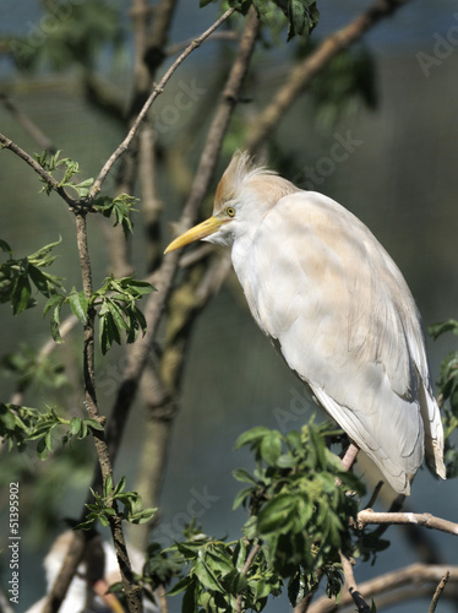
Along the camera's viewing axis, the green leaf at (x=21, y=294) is 1.072 m out.
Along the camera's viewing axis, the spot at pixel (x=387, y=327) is 1.316 m out.
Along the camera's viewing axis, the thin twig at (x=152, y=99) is 1.036 m out.
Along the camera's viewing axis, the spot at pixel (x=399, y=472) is 1.273 m out.
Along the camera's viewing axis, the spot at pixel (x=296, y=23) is 1.049 m out.
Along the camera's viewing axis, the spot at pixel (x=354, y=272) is 1.335 m out.
